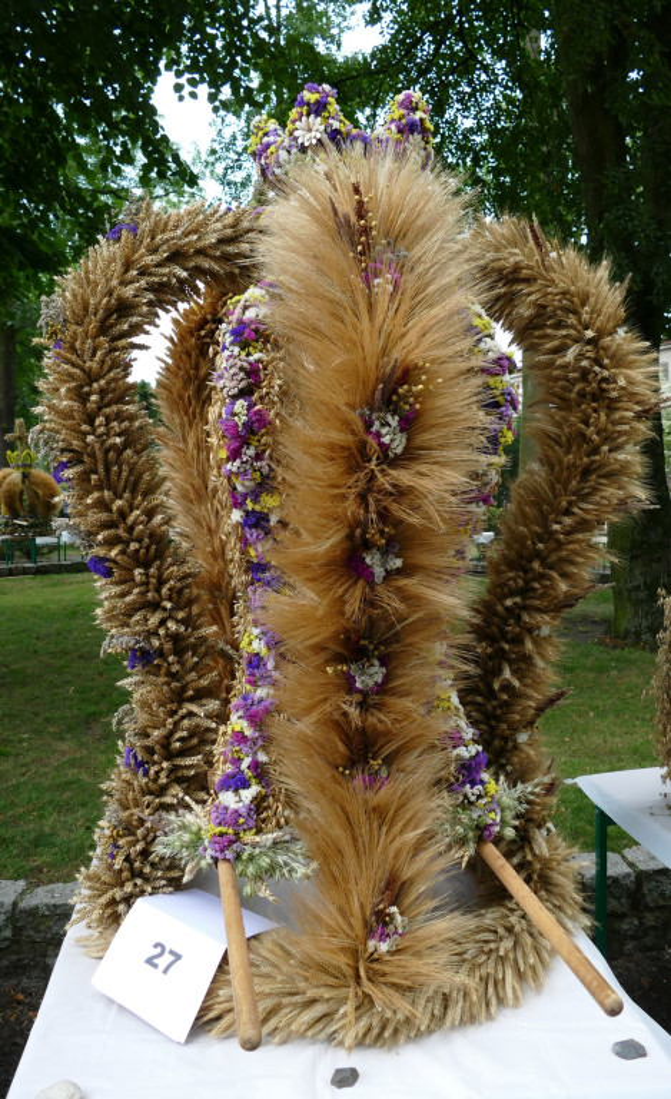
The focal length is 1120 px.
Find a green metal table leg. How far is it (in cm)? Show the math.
Position in the image: (601, 882)
Opposite edges: (601, 809), (604, 956)
Size in the image = √((604 - 601)² + (956 - 809)²) = 147 px
Actual size ≈ 30.7 cm
Depth = focal length × actual size / size in the image = 1120 × 30.7 / 147 = 233.9 cm
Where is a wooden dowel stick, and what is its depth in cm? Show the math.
Position in the image: (239, 959)
Opposite edges: (223, 859), (251, 1049)
Size in the image = √((251 - 223)² + (1049 - 859)²) = 192 px
Actual size ≈ 22.4 cm
Depth = focal length × actual size / size in the image = 1120 × 22.4 / 192 = 130.7 cm
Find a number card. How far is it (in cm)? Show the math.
Position in the image: (168, 958)
Opposite edges: (126, 1006), (218, 897)
Size in the image = √((218 - 126)² + (1006 - 897)²) = 143 px
Actual size ≈ 18.7 cm
Depth = focal length × actual size / size in the image = 1120 × 18.7 / 143 = 146.5 cm
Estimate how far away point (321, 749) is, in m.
1.446
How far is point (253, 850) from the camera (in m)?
1.513
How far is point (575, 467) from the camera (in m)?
1.617
